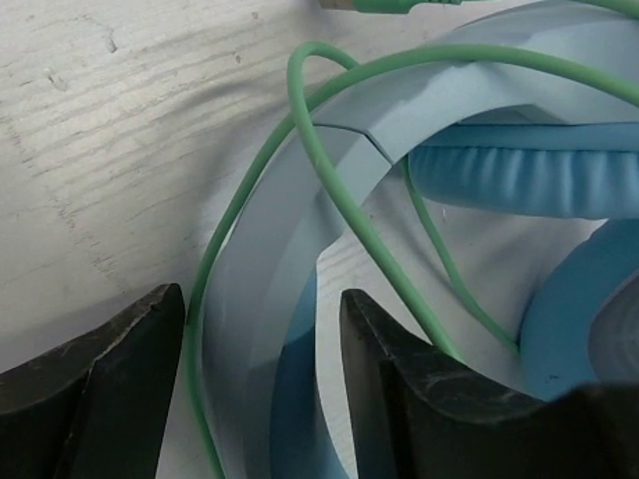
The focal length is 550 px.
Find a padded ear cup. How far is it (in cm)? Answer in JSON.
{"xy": [600, 171], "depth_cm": 13.3}
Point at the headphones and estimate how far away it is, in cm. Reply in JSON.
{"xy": [504, 136], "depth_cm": 13.8}
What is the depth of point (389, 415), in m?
0.080
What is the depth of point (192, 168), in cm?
15.3
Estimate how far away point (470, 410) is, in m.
0.065
